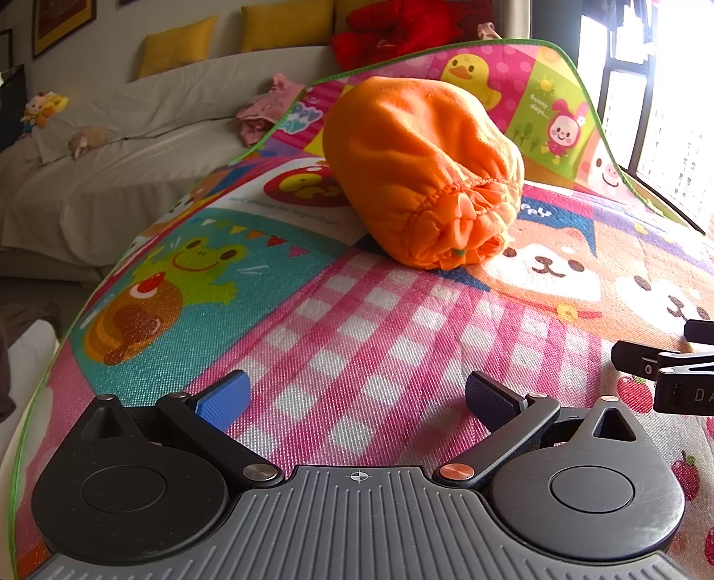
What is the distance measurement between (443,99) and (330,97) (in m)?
0.555

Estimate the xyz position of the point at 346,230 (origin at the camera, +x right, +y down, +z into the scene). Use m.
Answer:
(-0.010, -0.052, 0.266)

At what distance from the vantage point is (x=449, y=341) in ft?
0.573

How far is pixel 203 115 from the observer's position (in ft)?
3.594

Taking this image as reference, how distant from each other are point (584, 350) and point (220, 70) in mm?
1447

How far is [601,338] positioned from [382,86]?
26.2 centimetres

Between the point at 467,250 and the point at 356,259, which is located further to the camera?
the point at 356,259

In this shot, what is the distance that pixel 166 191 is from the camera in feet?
2.272

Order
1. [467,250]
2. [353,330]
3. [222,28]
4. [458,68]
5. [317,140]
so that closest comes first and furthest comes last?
[353,330] < [467,250] < [458,68] < [317,140] < [222,28]

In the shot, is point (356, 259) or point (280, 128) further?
point (280, 128)

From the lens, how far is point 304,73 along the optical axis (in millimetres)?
1016

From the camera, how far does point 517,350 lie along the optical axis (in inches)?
6.64

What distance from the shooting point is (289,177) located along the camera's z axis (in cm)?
36.4

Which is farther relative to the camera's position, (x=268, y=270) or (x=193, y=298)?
(x=268, y=270)

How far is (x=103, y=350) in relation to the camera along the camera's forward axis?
0.162 m

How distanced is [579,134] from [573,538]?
29.44 inches

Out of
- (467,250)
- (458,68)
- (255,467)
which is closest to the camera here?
(255,467)

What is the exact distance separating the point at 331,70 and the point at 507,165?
1085 millimetres

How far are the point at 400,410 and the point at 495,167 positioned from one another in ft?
0.602

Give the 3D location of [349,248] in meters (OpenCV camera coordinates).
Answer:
(-0.006, -0.035, 0.245)

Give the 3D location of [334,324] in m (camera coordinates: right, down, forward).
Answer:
(-0.013, 0.016, 0.186)

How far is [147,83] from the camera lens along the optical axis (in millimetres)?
1064

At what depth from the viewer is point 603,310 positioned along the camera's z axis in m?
0.195
